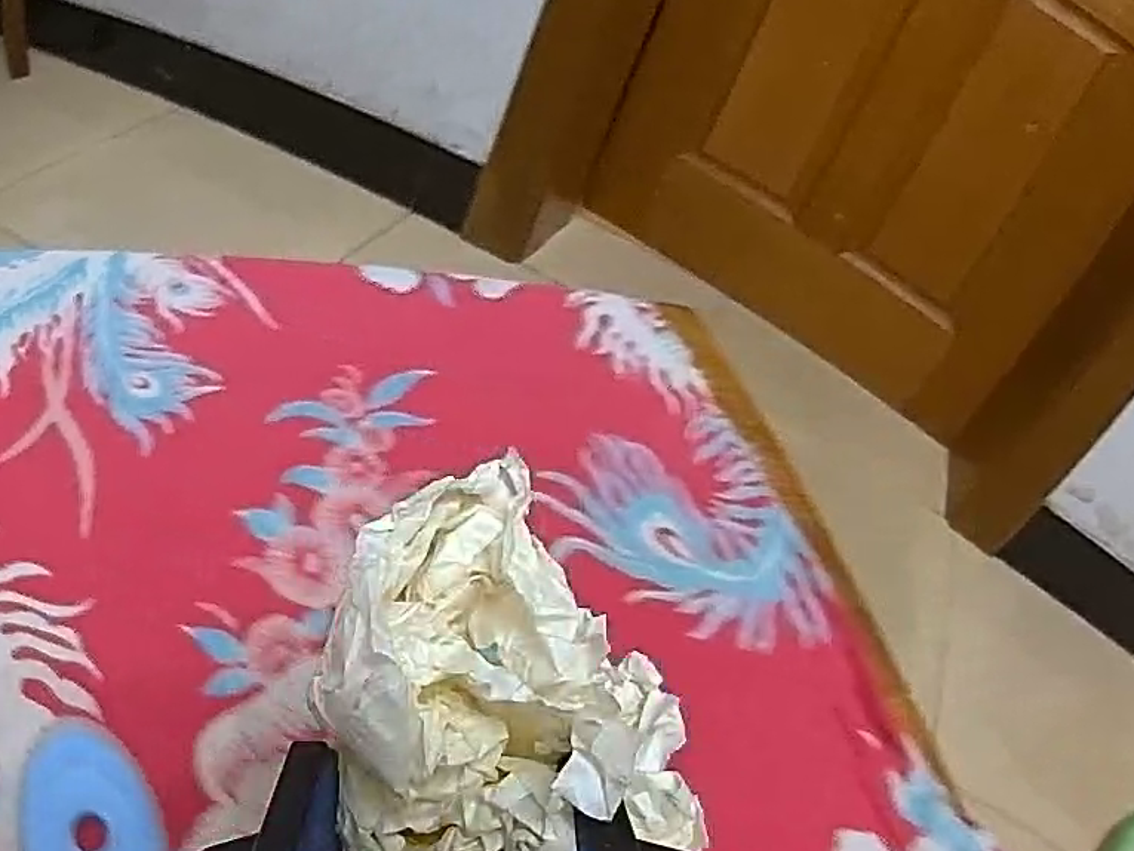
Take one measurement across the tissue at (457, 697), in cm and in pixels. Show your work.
Physical span ≈ 3.7 cm
Edge pixels: (332, 739), (608, 649)
Span in the image = sqrt((608 - 332)^2 + (739 - 649)^2) = 290 px
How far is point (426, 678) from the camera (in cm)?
10.5
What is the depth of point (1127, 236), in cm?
102.3
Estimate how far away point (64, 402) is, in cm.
24.0
